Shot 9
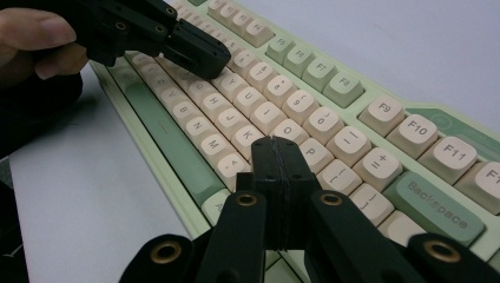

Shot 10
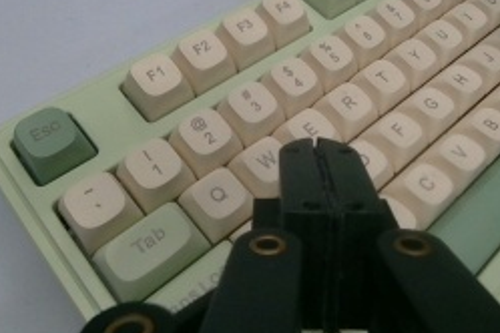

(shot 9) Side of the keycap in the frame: right.
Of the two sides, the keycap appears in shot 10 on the left.
